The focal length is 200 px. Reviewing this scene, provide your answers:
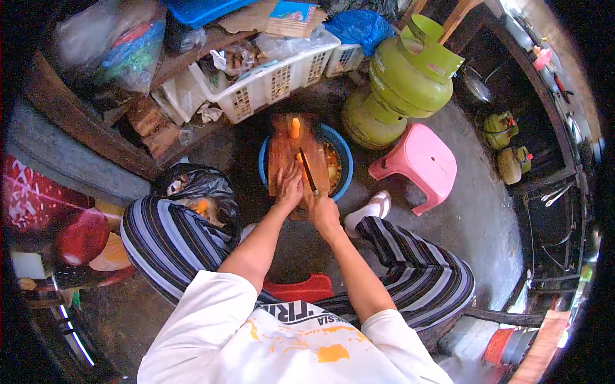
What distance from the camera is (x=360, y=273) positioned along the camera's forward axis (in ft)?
1.108

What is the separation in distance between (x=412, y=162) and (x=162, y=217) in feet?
2.320

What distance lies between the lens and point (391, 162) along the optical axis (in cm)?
66.7

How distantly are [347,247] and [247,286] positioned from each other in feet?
0.723

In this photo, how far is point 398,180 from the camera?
80.6cm

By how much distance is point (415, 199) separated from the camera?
2.598ft

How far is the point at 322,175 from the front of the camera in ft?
2.016

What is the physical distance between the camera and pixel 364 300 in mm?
315

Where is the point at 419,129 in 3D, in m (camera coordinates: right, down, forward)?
(0.445, -0.226, 0.655)

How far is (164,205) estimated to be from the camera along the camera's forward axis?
0.250 metres

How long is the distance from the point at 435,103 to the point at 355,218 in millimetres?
436

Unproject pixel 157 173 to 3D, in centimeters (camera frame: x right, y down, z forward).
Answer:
(-39.8, -3.7, 42.0)

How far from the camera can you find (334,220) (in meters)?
0.449

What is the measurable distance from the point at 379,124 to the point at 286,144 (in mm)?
335

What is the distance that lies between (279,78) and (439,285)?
0.587 meters

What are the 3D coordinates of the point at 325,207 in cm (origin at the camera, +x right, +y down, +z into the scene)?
(4.7, 4.9, 47.0)

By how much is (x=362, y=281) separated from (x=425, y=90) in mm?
456

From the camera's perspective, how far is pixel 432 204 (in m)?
0.667
